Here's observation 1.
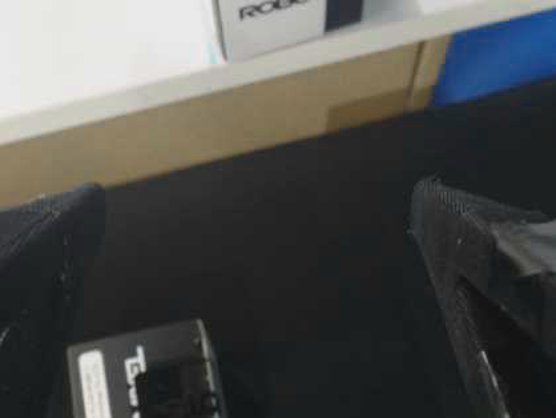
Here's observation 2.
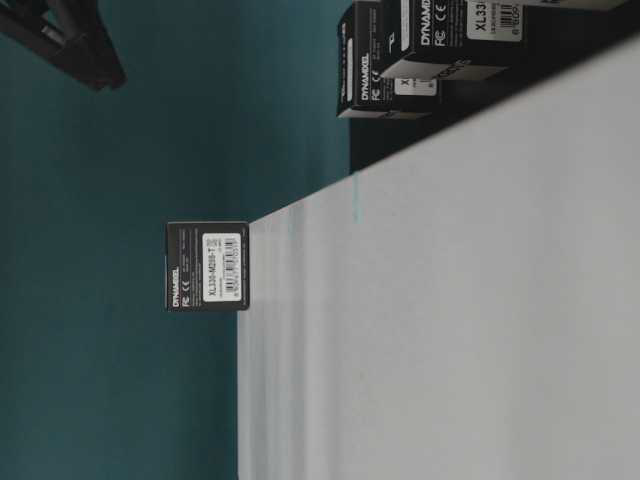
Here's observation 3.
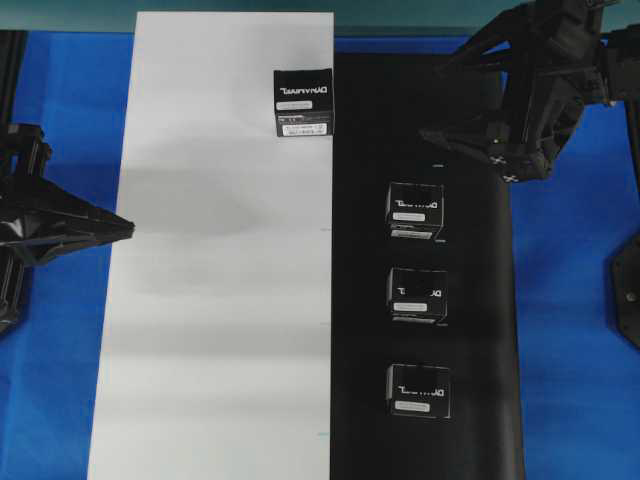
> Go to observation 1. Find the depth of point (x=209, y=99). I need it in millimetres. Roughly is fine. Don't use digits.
Three hundred thirty-nine millimetres.
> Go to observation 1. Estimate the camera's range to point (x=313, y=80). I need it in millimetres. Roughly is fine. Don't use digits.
Three hundred forty-seven millimetres.
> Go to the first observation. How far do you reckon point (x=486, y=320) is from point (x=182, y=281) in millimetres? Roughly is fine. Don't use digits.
Two hundred thirty-five millimetres.
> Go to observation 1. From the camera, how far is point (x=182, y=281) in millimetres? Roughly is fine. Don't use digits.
Three hundred sixty-two millimetres.
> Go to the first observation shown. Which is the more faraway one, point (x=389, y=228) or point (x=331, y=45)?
Point (x=389, y=228).
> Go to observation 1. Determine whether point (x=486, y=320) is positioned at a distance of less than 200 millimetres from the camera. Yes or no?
Yes.
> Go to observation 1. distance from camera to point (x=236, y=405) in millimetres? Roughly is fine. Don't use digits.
Three hundred forty-one millimetres.
